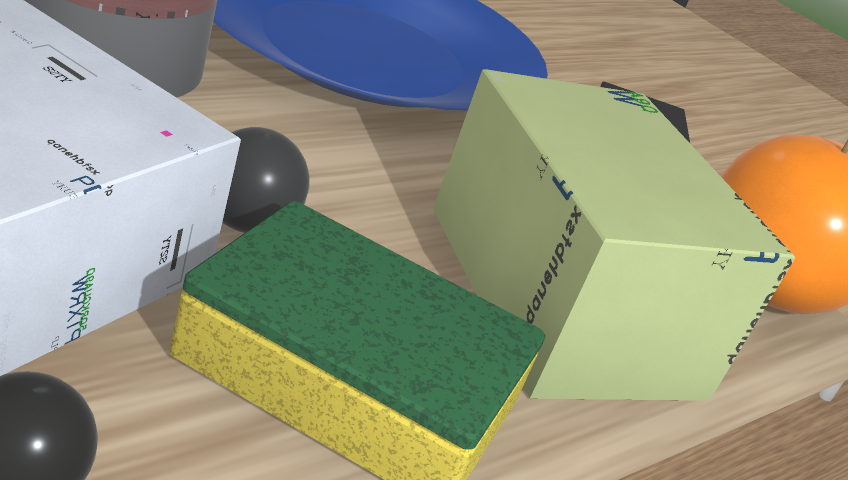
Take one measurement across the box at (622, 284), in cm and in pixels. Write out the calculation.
Real span: about 14.4 cm
Edge pixels: (466, 115), (717, 386)
Span in the image = sqrt((717 - 466)^2 + (386 - 115)^2) = 369 px
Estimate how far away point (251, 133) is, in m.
0.367
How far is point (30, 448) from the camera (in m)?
0.235
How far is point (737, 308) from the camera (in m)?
0.354
